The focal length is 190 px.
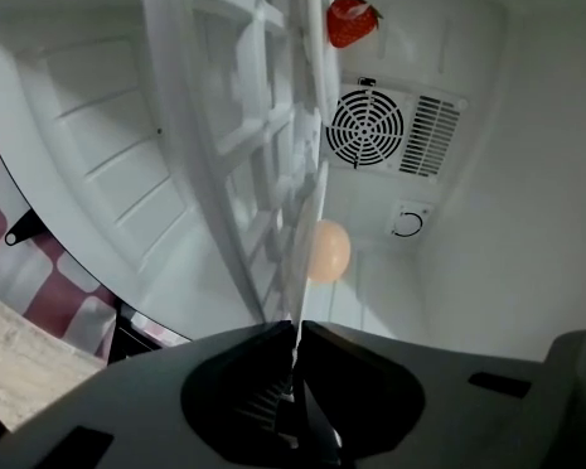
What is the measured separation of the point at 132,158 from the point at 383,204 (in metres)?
0.320

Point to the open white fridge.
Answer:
(488, 164)

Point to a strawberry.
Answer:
[352,18]

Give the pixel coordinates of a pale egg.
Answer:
(327, 252)

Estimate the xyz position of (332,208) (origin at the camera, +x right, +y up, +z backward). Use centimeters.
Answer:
(5.5, 3.7, -26.4)

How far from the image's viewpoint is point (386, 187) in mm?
218

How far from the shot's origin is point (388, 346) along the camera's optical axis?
0.229 feet

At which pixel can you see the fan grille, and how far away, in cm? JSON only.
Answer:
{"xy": [364, 129], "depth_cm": 16.9}

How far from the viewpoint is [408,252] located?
26.9 cm

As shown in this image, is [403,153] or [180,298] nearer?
[403,153]

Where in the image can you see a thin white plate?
(301,295)

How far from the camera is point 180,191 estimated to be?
0.877 feet

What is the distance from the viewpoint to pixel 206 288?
25.0 centimetres

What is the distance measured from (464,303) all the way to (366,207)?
0.166 m

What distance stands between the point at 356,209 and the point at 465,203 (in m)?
0.138

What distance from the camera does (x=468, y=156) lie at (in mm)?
157

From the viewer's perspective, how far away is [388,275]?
0.249 metres

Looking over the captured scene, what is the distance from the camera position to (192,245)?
296 millimetres

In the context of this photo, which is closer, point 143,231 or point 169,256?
point 143,231

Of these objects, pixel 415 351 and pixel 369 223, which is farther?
pixel 369 223

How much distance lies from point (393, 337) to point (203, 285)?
0.257m

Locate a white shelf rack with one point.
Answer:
(237, 114)

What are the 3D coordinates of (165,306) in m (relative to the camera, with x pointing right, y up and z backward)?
(-0.175, -0.100, -0.227)
